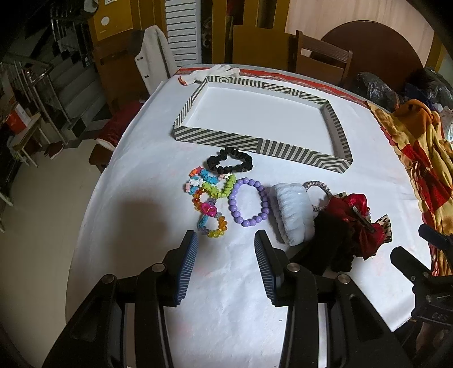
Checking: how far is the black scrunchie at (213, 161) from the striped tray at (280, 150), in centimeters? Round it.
Roughly 11 cm in a straight line.
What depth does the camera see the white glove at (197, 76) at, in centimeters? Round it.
I'd estimate 43 cm.
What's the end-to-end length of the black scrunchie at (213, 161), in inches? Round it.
It's about 3 in long.
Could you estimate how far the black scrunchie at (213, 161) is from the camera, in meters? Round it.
Somewhere near 0.26 m.
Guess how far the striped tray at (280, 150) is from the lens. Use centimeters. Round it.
27 cm from the camera.
